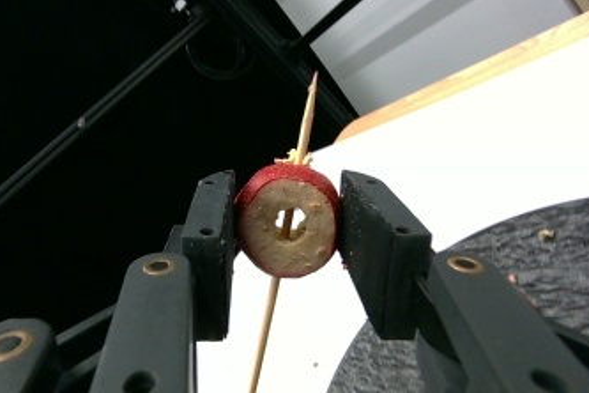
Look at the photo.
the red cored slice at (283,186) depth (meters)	0.098
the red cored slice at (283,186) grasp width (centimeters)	2.5
